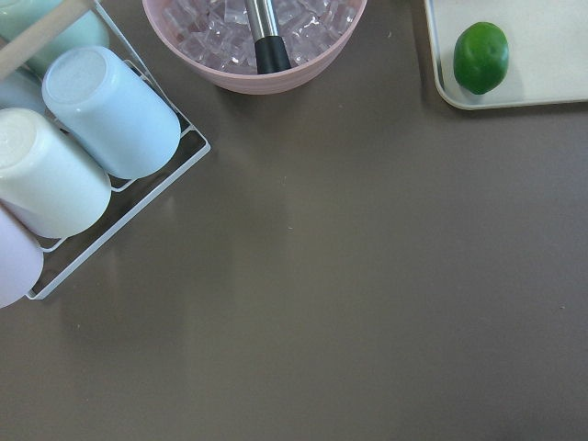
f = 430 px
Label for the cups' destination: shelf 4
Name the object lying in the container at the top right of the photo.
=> a green lime
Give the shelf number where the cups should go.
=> shelf 4
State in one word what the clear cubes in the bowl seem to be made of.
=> Ice
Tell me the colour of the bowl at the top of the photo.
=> The bowl is pink.
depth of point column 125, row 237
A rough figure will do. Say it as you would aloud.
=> forty-two centimetres
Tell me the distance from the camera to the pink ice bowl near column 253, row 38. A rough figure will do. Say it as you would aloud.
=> thirty-seven centimetres
